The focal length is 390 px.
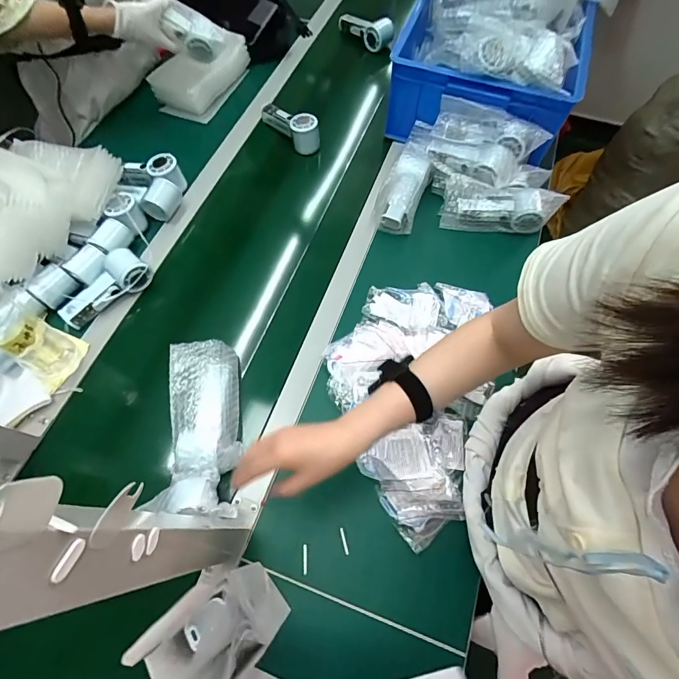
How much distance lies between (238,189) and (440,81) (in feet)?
2.15

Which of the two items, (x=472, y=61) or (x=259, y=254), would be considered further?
(x=259, y=254)

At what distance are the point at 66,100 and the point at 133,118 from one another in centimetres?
12.4

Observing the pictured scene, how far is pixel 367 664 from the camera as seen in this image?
0.46 meters

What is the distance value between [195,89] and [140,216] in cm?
33.2

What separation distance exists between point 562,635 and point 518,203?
62.5 centimetres

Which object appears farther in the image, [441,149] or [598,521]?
[441,149]

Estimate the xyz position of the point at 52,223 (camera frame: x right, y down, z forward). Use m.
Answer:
(-0.460, -0.187, 0.624)

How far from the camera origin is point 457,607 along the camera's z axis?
497 mm

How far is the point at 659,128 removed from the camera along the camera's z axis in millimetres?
1194

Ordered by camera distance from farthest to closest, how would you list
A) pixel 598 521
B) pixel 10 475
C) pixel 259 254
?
pixel 259 254, pixel 10 475, pixel 598 521

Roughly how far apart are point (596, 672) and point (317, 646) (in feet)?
0.95

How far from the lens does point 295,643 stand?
18.38 inches

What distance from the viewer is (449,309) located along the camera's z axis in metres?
0.66

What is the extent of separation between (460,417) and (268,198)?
93.6 centimetres

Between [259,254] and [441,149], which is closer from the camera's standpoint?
[441,149]

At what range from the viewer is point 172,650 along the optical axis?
0.32m

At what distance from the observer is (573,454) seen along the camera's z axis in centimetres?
25.8

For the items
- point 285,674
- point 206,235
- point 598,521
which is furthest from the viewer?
point 206,235

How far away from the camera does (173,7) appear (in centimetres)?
73.0

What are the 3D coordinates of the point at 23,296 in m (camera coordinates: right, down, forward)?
(-0.501, -0.068, 0.617)

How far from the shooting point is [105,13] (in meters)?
0.67

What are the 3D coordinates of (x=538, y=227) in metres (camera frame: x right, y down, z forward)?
(0.364, -0.204, 0.710)
